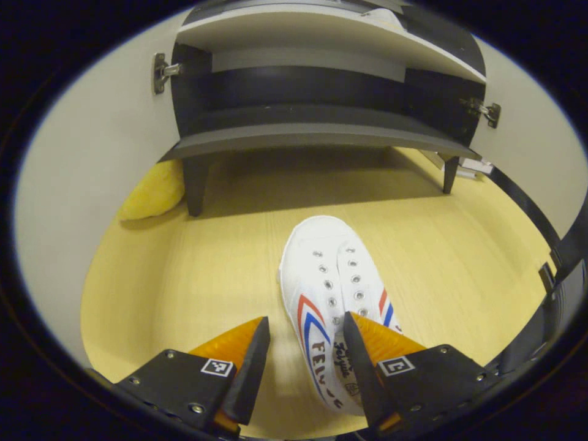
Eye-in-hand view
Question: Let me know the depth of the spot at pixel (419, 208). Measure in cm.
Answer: 27.5 cm

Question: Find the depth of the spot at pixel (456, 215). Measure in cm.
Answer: 26.6 cm

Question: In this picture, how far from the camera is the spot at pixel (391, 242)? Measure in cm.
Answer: 22.7 cm

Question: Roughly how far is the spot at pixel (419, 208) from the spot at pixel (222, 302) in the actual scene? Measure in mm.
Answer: 321 mm

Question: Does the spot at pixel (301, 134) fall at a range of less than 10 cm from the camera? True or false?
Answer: False

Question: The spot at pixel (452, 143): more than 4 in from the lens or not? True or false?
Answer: True

